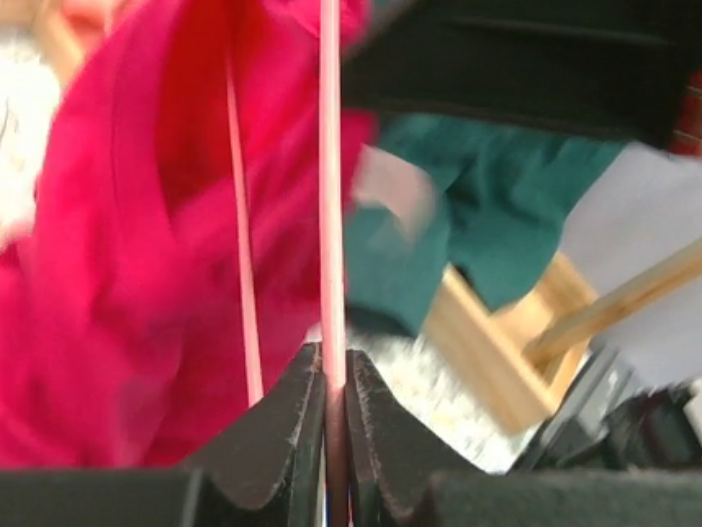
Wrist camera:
Please determine how far apart the spot at pixel column 275, row 15 and the t-shirt at column 123, row 229 are. (Unit: inches) A rough figure will do.
3 in
Which object lies further away from the lens, the t-shirt at column 123, row 229 or the spot at pixel column 388, row 411?
The t-shirt at column 123, row 229
How far do you reckon the spot at pixel column 292, row 287 is from the spot at pixel column 74, row 444 (inches)? A rough figure will do.
4 in
Find the depth of the spot at pixel column 28, row 396. (Unit: inches) A rough figure will do.
9 in
From the camera, how far is the spot at pixel column 15, row 377 (inches)? A rough figure will do.
9 in
From where the camera stands, is the spot at pixel column 342, row 468 or the spot at pixel column 275, row 15 closer?
The spot at pixel column 342, row 468
Could you estimate how far the spot at pixel column 74, row 444 is from the camera (inches)? A rough figure will do.
9 in
